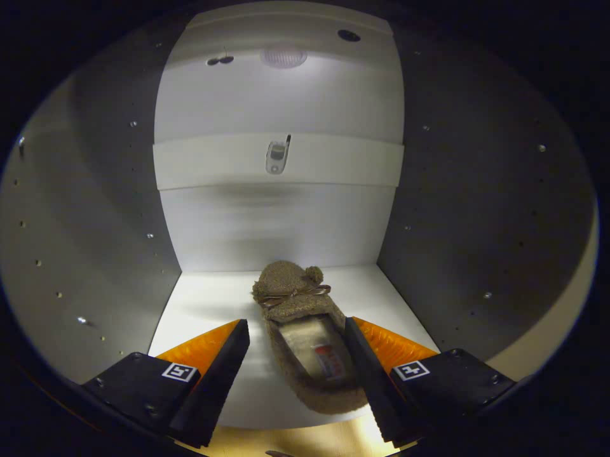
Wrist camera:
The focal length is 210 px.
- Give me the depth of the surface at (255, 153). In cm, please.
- Approx. 23.6 cm.
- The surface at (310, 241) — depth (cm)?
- Approx. 31.6 cm.
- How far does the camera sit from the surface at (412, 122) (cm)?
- Approx. 22.2 cm.
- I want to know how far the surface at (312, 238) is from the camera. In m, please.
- Approx. 0.314 m.
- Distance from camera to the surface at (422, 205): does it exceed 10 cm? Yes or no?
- Yes.
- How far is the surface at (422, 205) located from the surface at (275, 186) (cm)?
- Approx. 19.2 cm.
